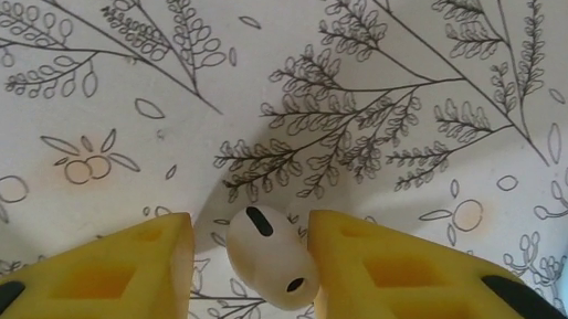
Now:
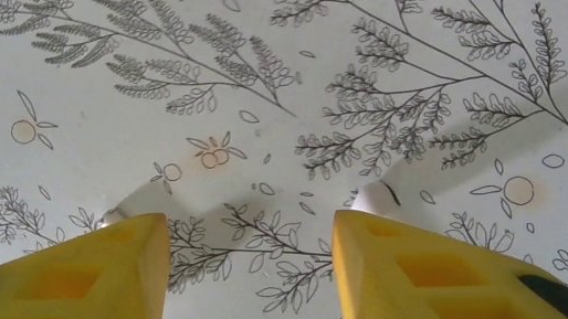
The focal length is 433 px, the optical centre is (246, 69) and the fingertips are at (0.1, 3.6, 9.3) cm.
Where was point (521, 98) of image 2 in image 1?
[493, 110]
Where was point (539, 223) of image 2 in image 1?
[479, 250]
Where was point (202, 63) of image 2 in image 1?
[78, 15]
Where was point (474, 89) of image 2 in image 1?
[449, 95]
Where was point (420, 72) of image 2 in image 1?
[394, 66]
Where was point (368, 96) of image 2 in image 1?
[324, 92]
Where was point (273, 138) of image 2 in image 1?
[184, 143]
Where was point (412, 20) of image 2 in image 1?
out of view
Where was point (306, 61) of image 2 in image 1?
[247, 32]
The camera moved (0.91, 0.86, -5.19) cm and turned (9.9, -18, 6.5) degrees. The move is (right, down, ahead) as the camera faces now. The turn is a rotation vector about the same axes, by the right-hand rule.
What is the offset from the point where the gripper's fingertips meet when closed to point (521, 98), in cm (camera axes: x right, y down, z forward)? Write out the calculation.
Same point in image 1: (493, 110)
Lens distortion: small
With the camera's turn undone = (493, 110) rotated by (-9.9, 18, -6.5) degrees = (745, 165)
Parallax in x = 745 − 521 = 224 px
Pixels from centre = 745 − 246 = 499 px
Depth = (focal length × move right − pixels from centre × move ahead) / parallax = (433 × 0.91 − 499 × (-5.19)) / 224 = (394.03 − (-2589.81)) / 224 = 2983.84 / 224 = 13.3 cm
Right of the camera = (x − centre x) × depth / focal length = (521 − 246) × 13.3 / 433 = 8.4 cm
Down from the camera = (y − centre y) × depth / focal length = (98 − 69) × 13.3 / 433 = 0.9 cm
From the fingertips = (right, down, depth) − fingertips = (8.4, 0.9, 13.3) − (0.1, 3.6, 9.3) = (8.3, -2.7, 4.0) cm
Between the fingers? no
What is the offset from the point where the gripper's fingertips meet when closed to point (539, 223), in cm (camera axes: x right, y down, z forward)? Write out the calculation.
Same point in image 1: (479, 250)
Lens distortion: small
With the camera's turn undone = (479, 250) rotated by (-9.9, 18, -6.5) degrees = (779, 370)
Parallax in x = 779 − 539 = 240 px
Pixels from centre = 779 − 246 = 533 px
Depth = (focal length × move right − pixels from centre × move ahead) / parallax = (433 × 0.91 − 533 × (-5.19)) / 240 = (394.03 − (-2766.27)) / 240 = 3160.3 / 240 = 13.2 cm
Right of the camera ≈ 9.1 cm
Down from the camera ≈ 4.8 cm
From the fingertips = (right, down, depth) − fingertips = (9.1, 4.8, 13.2) − (0.1, 3.6, 9.3) = (9.0, 1.2, 3.9) cm
Between the fingers? no
